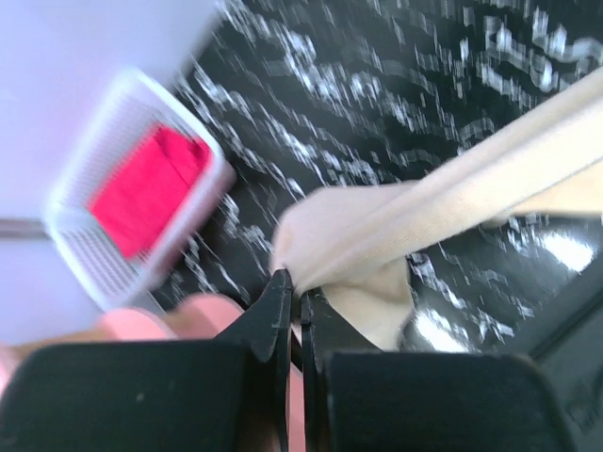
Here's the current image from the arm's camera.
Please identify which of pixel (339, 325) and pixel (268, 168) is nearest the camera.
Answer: pixel (339, 325)
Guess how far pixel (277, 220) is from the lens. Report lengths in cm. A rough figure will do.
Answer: 60cm
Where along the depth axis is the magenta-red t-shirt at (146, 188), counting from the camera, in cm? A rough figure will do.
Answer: 68cm
